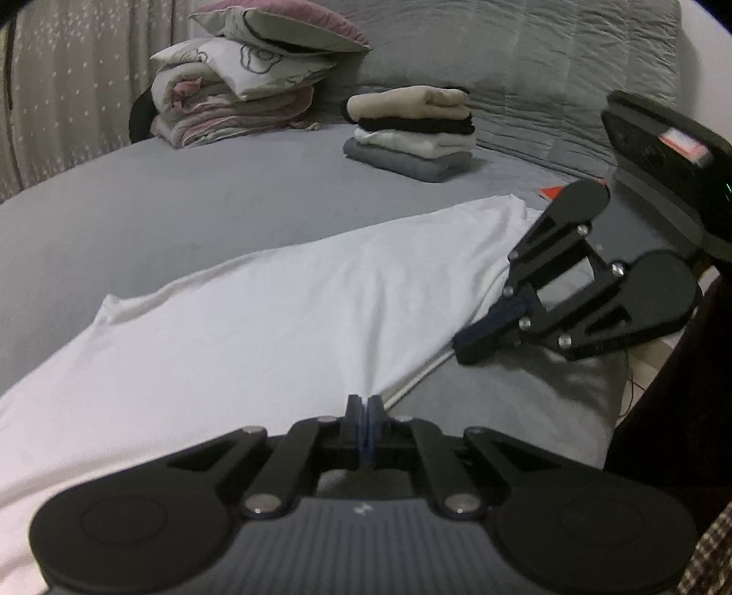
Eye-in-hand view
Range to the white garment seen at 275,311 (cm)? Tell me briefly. Looks like 21.9 centimeters.
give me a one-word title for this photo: laundry
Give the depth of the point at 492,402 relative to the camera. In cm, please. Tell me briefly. 17.2 centimeters.
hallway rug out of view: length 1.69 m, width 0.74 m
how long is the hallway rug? 1.69 m
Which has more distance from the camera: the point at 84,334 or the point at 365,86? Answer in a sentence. That's the point at 365,86.
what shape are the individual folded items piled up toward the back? they're roughly rectangular with rounded edges.
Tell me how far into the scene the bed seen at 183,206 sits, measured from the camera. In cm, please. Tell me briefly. 38.7 centimeters from the camera.
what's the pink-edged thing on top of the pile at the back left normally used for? resting your head on
